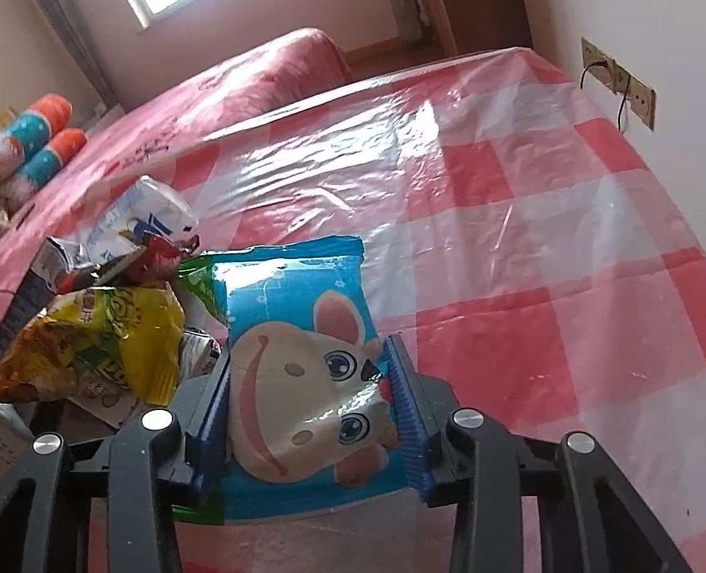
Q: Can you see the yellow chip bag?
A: Yes
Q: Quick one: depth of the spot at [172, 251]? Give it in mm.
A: 170 mm
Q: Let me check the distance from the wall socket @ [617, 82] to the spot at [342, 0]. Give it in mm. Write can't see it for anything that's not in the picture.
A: 1957 mm
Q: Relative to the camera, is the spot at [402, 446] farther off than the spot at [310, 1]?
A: No
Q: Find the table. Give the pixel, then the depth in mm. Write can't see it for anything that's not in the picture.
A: [536, 304], 142 mm
